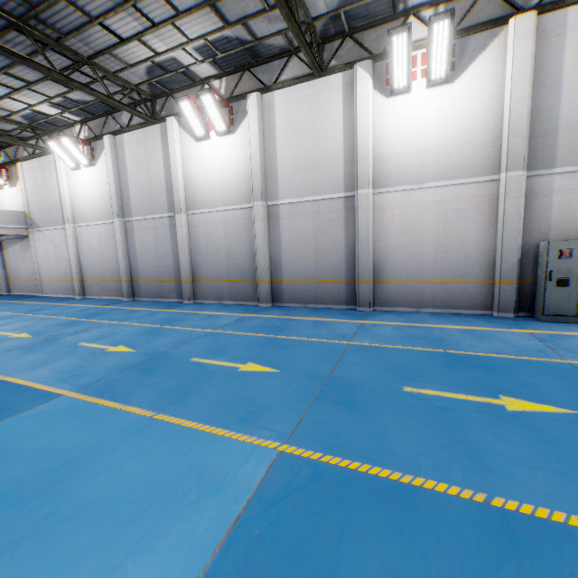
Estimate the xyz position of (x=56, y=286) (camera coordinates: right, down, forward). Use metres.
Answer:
(-14.01, -0.14, 17.41)

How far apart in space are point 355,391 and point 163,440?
2.79m

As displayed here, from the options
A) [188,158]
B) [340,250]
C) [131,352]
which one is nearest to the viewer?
[131,352]

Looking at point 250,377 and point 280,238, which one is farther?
point 280,238

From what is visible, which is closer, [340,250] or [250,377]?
[250,377]

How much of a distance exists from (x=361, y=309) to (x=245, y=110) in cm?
871

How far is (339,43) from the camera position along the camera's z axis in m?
9.52

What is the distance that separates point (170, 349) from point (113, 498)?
438cm

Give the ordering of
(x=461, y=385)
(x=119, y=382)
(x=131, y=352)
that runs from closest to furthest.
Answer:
(x=461, y=385) → (x=119, y=382) → (x=131, y=352)

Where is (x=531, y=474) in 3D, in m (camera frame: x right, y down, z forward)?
(2.35, 1.80, 2.80)

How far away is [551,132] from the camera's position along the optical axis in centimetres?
776

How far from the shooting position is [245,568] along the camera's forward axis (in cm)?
208

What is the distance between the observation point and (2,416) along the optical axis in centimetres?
425

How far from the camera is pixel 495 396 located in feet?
13.9

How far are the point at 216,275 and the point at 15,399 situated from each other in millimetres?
8402

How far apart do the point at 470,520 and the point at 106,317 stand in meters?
12.0

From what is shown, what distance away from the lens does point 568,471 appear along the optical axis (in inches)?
111

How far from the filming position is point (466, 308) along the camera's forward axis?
912 cm

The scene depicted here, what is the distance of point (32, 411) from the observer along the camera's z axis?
14.3 feet

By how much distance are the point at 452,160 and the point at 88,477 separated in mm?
10760

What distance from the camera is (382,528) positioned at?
2330mm

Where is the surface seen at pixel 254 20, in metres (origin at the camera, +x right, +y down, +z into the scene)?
(-1.06, -8.16, 8.77)

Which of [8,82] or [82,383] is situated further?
[8,82]
